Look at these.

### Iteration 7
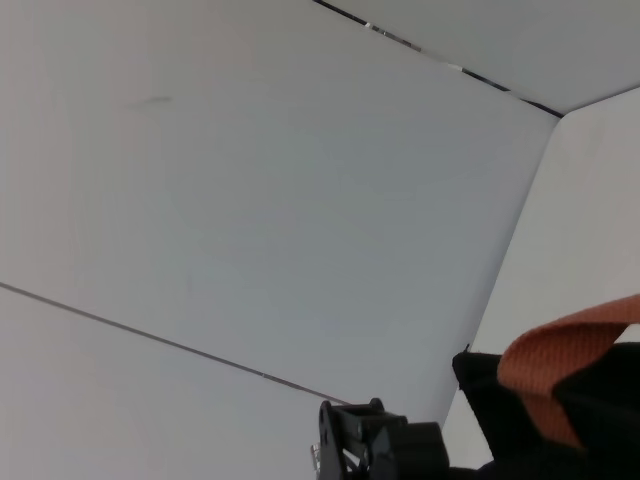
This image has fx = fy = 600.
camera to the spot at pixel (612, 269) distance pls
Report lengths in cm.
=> The depth is 51.2cm.

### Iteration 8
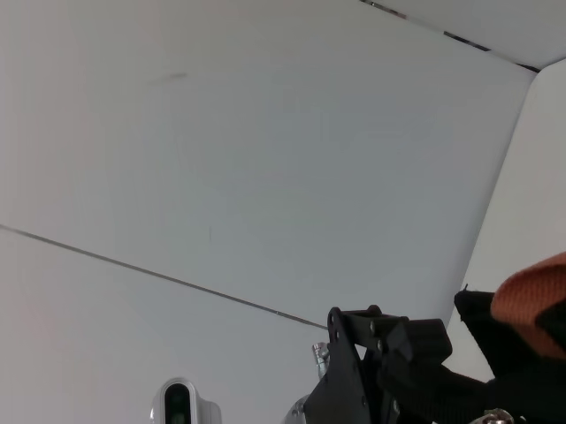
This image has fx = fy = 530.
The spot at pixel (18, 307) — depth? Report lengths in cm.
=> Around 64.0cm.
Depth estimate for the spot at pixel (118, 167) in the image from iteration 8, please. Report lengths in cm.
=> I'd say 65.2cm.
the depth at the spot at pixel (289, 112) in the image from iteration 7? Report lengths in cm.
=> The camera is 67.0cm from the spot at pixel (289, 112) in the image from iteration 7.
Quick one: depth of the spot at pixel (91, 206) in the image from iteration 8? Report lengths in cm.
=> I'd estimate 65.0cm.
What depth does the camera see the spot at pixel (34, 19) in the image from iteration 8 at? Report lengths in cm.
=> It's roughly 63.9cm from the lens.
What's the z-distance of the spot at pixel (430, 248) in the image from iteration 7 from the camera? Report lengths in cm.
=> Approximately 69.4cm.
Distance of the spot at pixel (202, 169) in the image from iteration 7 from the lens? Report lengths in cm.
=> Depth: 65.6cm.
